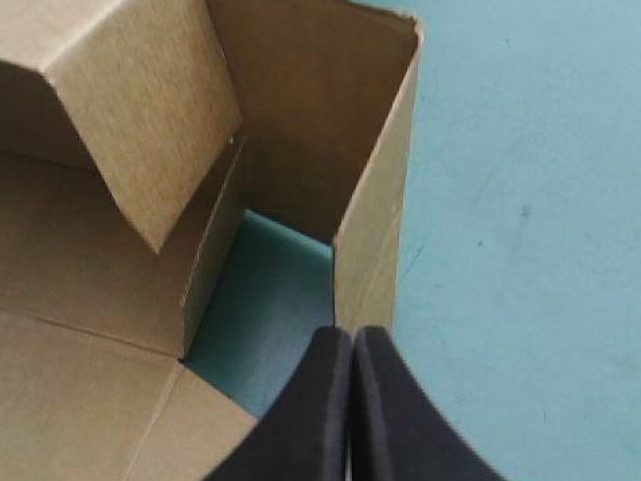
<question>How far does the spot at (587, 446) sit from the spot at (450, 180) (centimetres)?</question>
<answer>approximately 17.2 cm</answer>
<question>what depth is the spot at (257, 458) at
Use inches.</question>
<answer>approximately 3.1 in</answer>
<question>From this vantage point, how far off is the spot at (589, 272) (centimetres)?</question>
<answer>approximately 39.0 cm</answer>
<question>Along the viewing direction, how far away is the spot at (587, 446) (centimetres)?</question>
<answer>approximately 34.6 cm</answer>
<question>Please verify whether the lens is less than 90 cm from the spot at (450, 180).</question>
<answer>yep</answer>
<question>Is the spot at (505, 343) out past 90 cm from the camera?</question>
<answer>nope</answer>
